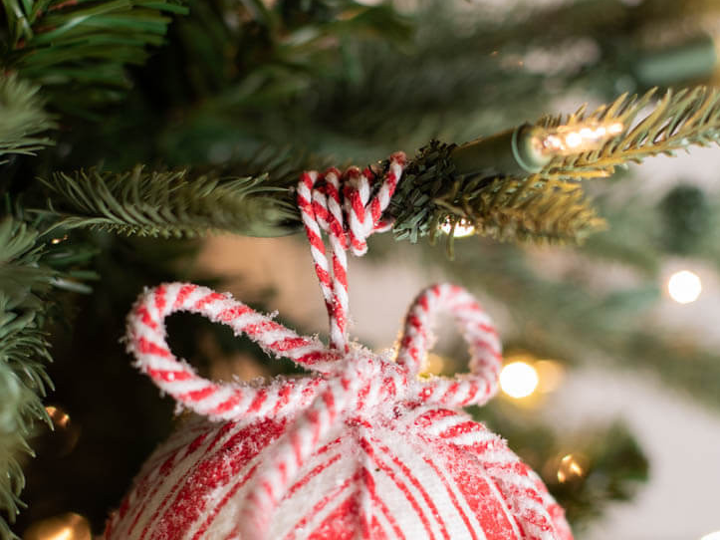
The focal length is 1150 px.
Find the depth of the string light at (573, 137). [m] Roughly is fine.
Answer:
0.19 meters
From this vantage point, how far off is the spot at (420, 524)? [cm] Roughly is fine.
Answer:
21 centimeters
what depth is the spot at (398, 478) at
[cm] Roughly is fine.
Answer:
21 centimeters
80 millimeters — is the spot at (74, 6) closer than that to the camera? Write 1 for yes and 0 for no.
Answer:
0
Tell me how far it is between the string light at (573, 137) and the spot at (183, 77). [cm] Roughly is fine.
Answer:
12 centimeters
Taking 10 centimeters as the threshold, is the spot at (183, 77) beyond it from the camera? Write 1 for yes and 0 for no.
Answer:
1
